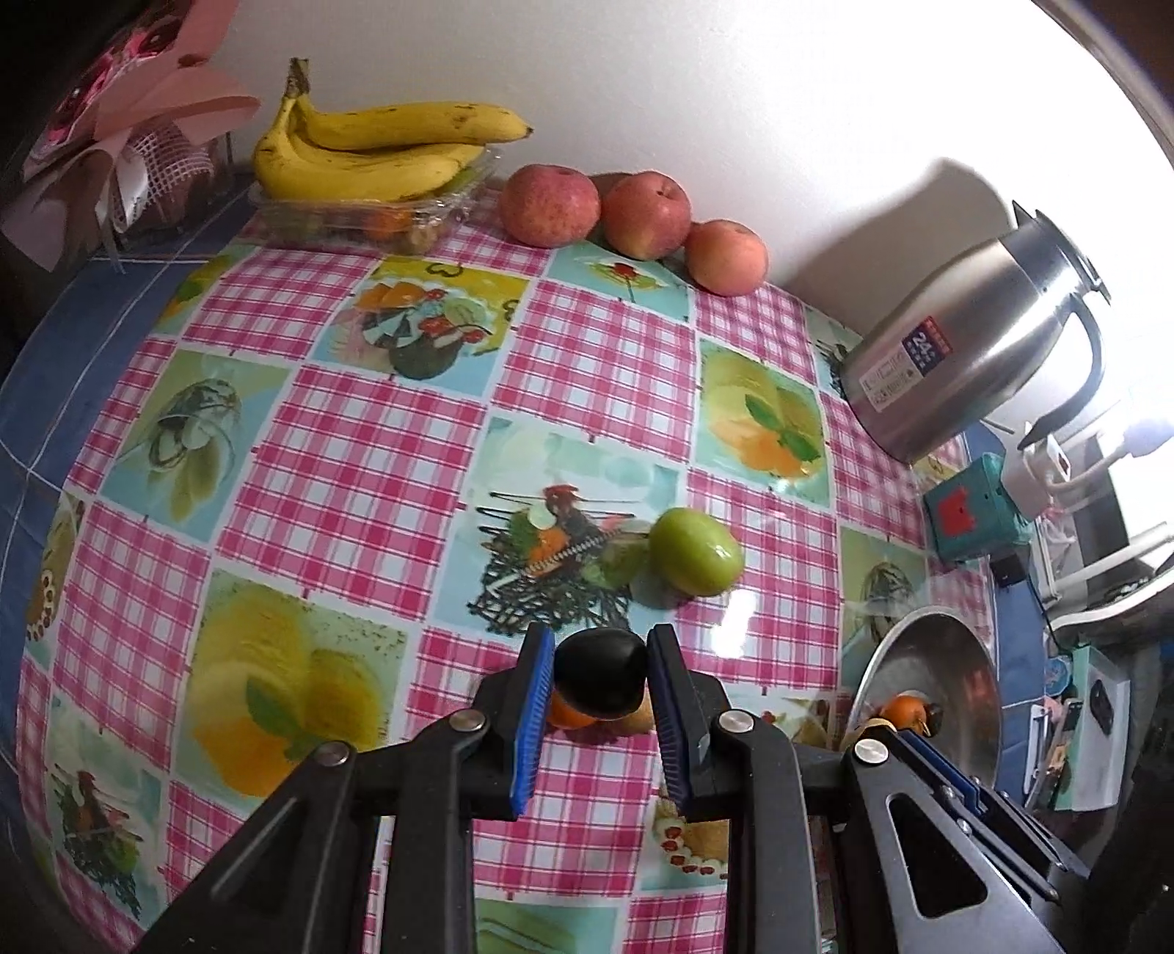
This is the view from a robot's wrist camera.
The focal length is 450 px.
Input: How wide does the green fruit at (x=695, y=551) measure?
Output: About 4.9 cm across.
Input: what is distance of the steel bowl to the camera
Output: About 26.7 cm.
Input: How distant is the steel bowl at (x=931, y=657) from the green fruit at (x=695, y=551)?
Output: They're about 24.2 cm apart.
